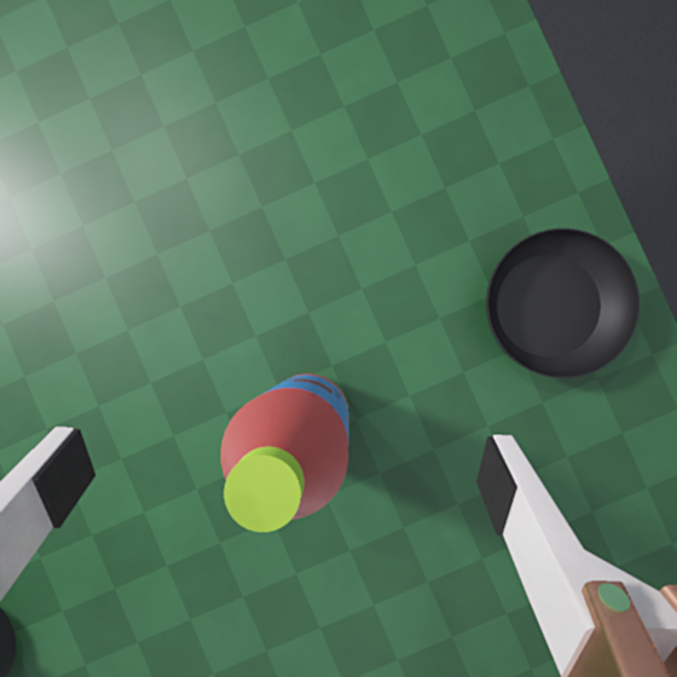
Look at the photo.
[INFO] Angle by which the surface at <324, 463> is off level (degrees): 60°
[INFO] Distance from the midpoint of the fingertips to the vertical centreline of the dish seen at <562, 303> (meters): 0.188 m
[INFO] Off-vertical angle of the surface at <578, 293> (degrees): 90°
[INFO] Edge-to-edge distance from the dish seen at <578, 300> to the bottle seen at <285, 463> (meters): 0.124 m
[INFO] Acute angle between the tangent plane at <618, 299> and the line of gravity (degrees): 38°
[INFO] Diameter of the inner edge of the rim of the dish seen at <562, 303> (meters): 0.111 m
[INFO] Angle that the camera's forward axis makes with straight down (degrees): 2°
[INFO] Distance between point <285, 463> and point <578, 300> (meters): 0.284 m
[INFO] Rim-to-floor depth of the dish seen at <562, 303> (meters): 0.022 m
